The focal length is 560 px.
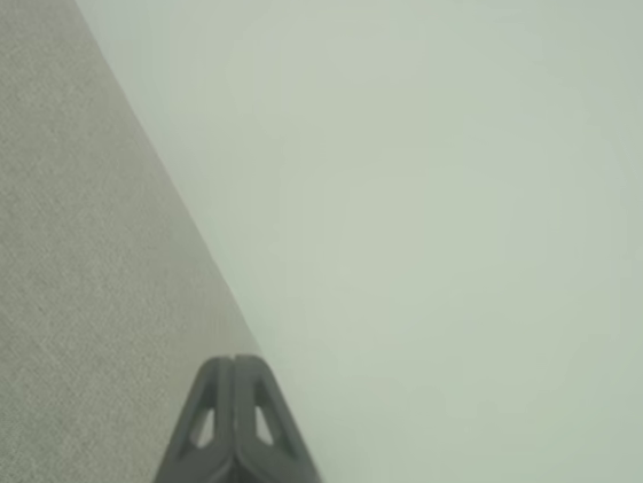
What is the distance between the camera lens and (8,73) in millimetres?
269

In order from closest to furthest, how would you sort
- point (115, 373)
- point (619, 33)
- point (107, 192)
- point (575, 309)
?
point (115, 373), point (107, 192), point (619, 33), point (575, 309)

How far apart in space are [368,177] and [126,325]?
1.445 feet

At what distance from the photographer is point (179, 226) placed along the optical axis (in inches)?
16.39

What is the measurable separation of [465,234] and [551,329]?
176 millimetres

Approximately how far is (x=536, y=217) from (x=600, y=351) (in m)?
0.210

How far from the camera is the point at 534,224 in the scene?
0.698 m

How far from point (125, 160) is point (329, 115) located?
32.8 centimetres

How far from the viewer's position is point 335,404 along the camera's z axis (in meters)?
0.809

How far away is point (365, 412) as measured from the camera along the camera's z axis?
0.815 m

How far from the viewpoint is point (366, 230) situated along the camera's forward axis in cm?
70.7

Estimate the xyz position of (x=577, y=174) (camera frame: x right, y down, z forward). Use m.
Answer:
(0.275, -0.069, 0.666)

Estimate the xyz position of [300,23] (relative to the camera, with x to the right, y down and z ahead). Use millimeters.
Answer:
(-23, -221, 617)

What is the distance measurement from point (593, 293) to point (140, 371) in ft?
2.016

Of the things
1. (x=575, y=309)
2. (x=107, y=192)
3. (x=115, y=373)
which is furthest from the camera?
(x=575, y=309)

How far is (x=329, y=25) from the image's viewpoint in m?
0.618

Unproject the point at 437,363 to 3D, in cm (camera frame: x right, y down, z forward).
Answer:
(15.8, 16.7, 77.8)

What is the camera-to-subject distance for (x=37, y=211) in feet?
0.814

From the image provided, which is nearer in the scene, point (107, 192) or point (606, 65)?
point (107, 192)

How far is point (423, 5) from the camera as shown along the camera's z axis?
60.8 centimetres

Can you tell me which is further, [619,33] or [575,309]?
[575,309]

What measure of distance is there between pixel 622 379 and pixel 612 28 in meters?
0.438

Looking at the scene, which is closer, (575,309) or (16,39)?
(16,39)
